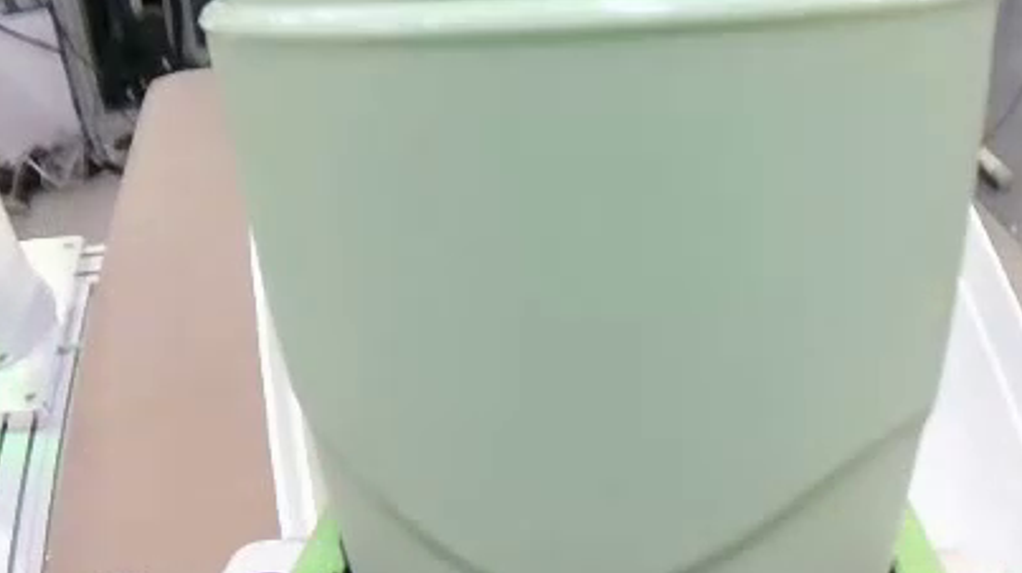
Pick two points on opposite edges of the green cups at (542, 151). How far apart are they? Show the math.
Actual size: about 5.8 cm
Edge pixels: (240, 169), (977, 126)
Apparent size = sqrt((977 - 240)^2 + (169 - 126)^2) = 738 px
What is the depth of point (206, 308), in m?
0.602
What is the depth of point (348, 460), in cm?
7.6
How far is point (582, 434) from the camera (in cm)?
6.4
